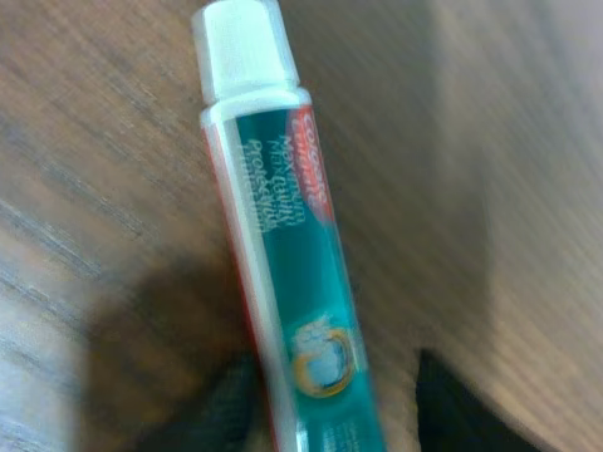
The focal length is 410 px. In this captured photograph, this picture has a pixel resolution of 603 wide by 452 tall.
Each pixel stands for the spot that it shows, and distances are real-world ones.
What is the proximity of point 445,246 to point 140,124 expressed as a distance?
90mm

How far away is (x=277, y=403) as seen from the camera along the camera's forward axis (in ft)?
0.29

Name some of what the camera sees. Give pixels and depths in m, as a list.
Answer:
- white cap [244, 47]: 0.088 m
- table [573, 188]: 0.145 m
- toothpaste tube [284, 251]: 0.083 m

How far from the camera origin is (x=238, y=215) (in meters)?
0.09

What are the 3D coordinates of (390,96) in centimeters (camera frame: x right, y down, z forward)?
(2.5, -3.7, 11.5)

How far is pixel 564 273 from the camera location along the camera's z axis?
0.471 ft

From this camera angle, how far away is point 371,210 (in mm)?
113

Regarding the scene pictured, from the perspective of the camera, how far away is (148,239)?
3.60 inches

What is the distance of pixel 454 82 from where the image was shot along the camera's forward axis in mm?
124

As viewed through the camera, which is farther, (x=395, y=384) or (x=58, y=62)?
(x=395, y=384)

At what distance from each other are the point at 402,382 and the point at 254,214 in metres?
0.07

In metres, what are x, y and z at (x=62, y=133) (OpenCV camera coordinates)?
(-0.049, -0.019, 0.085)

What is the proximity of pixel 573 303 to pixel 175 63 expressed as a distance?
0.15 metres

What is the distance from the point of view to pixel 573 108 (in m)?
0.14

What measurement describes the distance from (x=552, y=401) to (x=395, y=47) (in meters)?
0.13

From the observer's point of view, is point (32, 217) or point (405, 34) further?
point (405, 34)

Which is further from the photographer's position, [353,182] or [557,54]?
[557,54]

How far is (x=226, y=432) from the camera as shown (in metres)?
0.08
